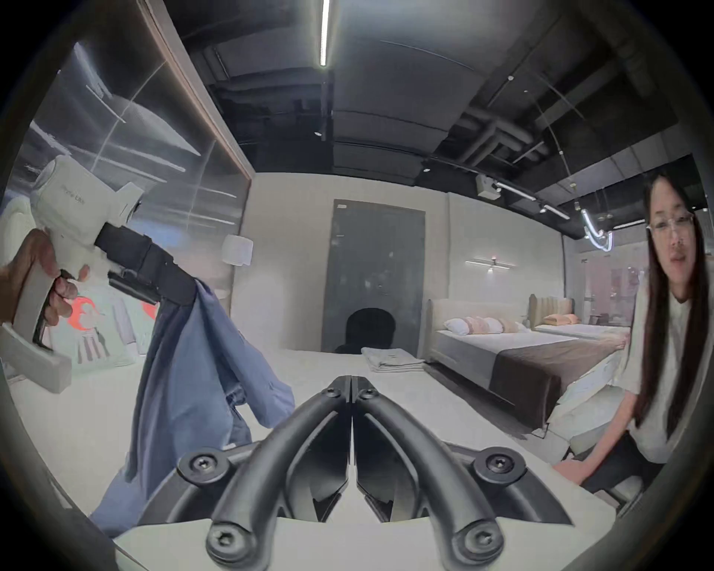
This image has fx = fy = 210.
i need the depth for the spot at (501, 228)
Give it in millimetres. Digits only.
3284
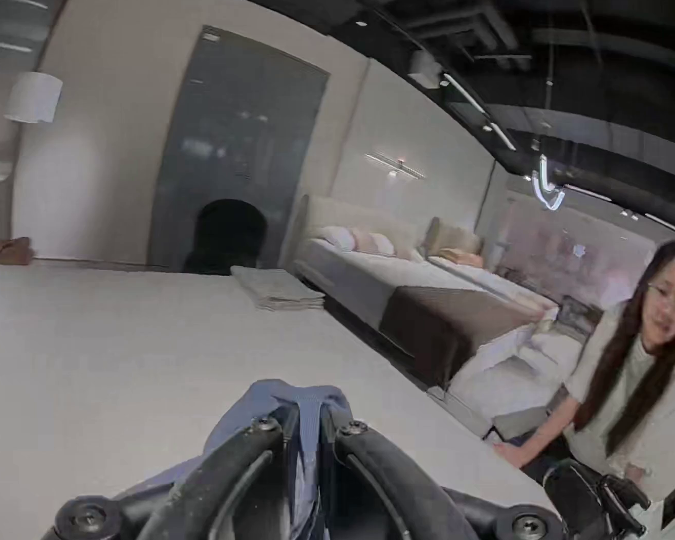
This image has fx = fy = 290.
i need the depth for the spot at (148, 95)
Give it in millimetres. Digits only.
1845
